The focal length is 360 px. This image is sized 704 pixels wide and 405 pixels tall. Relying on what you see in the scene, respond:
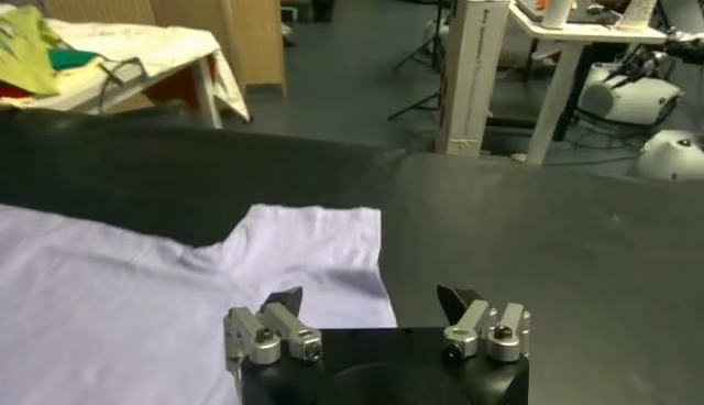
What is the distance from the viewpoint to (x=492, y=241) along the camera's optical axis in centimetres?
38.3

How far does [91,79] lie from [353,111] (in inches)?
73.91

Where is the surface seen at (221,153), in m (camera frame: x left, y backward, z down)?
(0.192, -0.523, -0.080)

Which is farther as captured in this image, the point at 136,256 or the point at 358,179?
the point at 358,179

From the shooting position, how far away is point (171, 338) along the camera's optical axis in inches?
11.69

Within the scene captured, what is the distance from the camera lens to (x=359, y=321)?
30.8 centimetres

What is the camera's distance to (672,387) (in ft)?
0.867

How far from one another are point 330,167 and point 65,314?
32.2 cm

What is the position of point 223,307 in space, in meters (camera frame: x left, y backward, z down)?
(0.116, -0.320, 0.088)

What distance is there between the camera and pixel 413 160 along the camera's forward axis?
508 mm

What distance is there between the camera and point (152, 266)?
1.169ft

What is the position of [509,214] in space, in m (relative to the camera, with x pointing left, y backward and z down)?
(-0.179, -0.416, 0.006)

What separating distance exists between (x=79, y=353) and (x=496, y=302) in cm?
35.1

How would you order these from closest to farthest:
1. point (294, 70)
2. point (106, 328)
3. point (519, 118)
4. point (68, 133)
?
point (106, 328)
point (68, 133)
point (519, 118)
point (294, 70)

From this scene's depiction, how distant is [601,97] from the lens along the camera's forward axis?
7.382ft

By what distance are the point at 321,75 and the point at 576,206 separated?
2915 mm

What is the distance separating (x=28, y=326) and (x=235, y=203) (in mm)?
216

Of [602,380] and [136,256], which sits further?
[136,256]

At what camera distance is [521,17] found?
1146 millimetres

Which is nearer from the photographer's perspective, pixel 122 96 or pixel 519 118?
pixel 122 96

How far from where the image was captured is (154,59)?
0.886 meters

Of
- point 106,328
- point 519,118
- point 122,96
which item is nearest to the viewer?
point 106,328

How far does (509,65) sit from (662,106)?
122.1 centimetres
